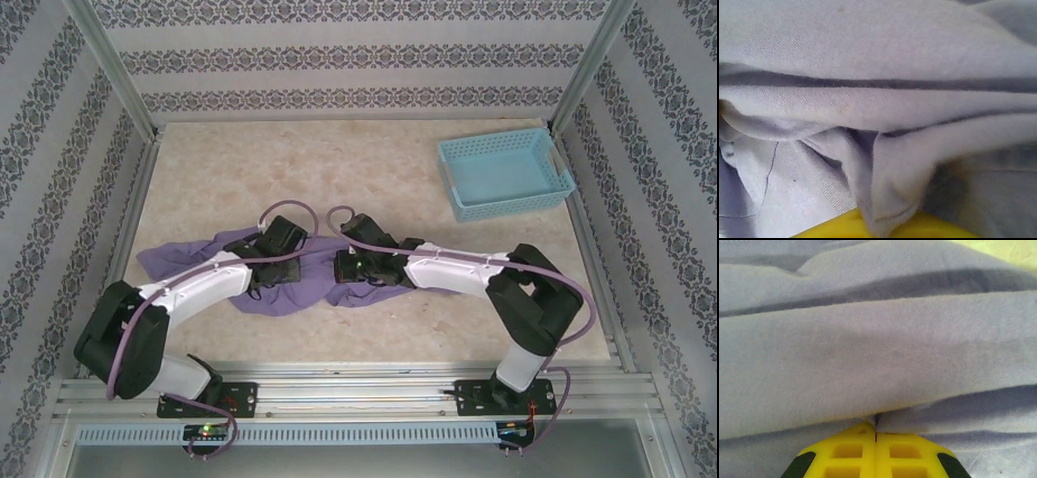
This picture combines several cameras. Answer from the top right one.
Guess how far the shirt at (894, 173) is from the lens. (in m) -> The camera is 0.078m from the shirt at (894, 173).
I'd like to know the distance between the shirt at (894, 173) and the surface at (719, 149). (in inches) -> About 5.4in apart.
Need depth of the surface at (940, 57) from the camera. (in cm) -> 8.0cm from the camera.
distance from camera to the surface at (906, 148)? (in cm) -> About 8.1cm from the camera.
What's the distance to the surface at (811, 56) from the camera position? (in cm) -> 8.9cm, roughly.
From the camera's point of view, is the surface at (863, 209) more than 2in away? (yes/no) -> Yes
